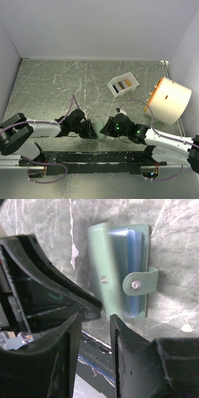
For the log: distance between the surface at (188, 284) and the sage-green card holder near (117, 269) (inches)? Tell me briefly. I get 2.7 in.
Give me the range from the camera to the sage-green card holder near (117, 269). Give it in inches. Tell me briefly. About 6.6 in.
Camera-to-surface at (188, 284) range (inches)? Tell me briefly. Around 5.8 in.
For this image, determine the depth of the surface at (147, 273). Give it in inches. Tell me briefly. About 6.0 in.
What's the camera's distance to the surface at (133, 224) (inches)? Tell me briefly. I'd estimate 6.5 in.
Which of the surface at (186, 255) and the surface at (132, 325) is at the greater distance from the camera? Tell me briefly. The surface at (132, 325) is deeper.
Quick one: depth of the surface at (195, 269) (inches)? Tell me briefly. The camera is 5.5 in from the surface at (195, 269).
